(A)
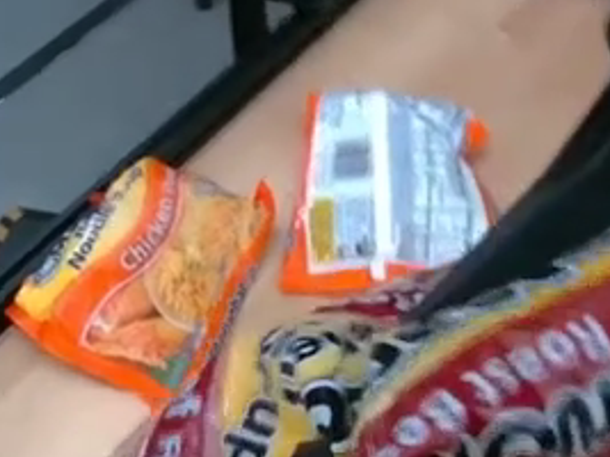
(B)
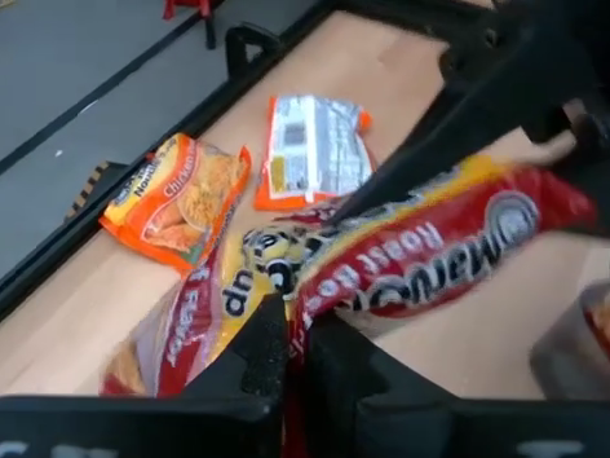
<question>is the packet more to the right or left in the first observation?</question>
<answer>left</answer>
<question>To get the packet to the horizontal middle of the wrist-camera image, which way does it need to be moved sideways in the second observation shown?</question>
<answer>right</answer>
